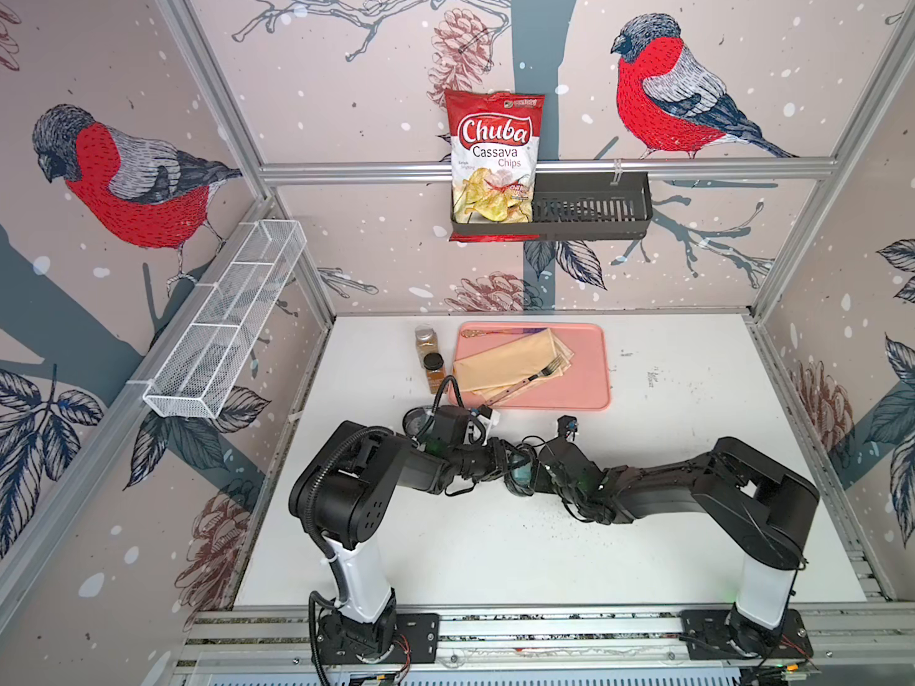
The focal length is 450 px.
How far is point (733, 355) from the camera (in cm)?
114.1
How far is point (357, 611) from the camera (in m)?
0.615
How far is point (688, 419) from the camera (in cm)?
102.8
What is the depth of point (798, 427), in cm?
102.6
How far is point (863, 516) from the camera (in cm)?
90.6
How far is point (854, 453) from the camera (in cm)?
92.6
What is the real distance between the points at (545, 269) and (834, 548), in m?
0.850
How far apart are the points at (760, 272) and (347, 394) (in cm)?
108.8
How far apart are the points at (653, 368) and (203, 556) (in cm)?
99.4
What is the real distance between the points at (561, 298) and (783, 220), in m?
0.561
